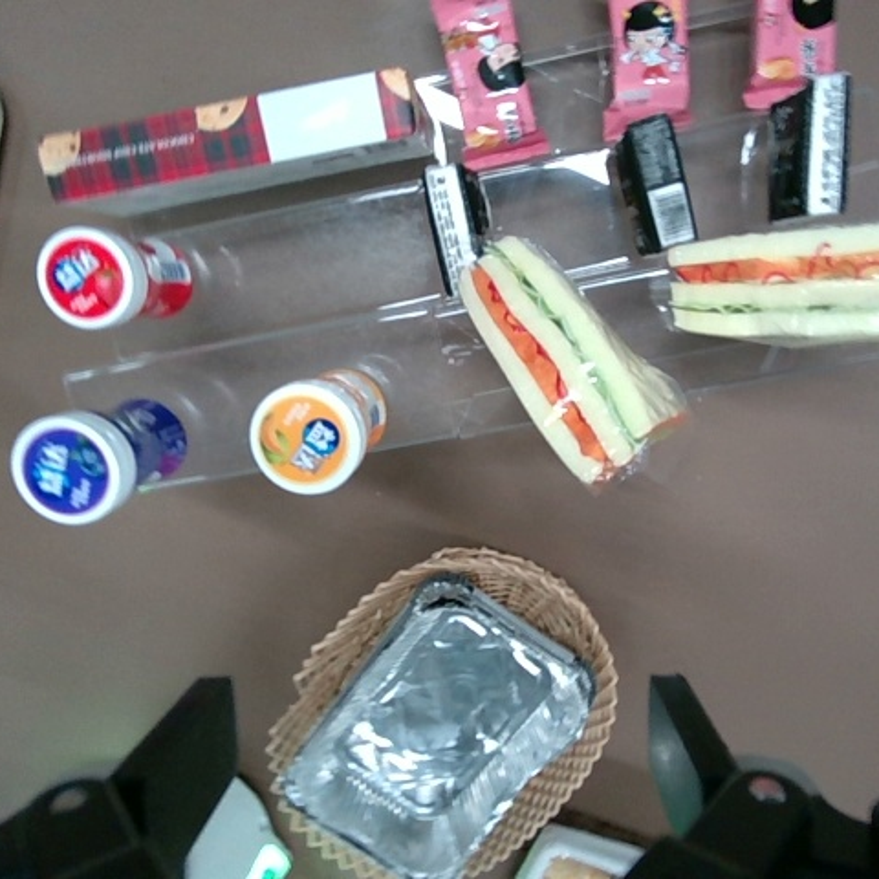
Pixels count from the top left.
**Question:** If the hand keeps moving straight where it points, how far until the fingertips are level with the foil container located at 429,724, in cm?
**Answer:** 37.8 cm

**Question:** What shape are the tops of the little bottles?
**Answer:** Round

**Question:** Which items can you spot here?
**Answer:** Sandwiches, small bottles, pink snack packets, black packages, a plaid box, clear trays, a basket and a foil container

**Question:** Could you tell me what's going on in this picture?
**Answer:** A robot's gripper hovers over a brown surface with packaged snacks, sandwiches and small bottles laid out around clear plastic trays, with a foil container in a wicker basket nearby.

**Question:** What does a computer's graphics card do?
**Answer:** It processes and produces the images shown on the screen.

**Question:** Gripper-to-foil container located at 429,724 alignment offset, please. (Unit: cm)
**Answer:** 4.3 cm left, 22.2 cm down

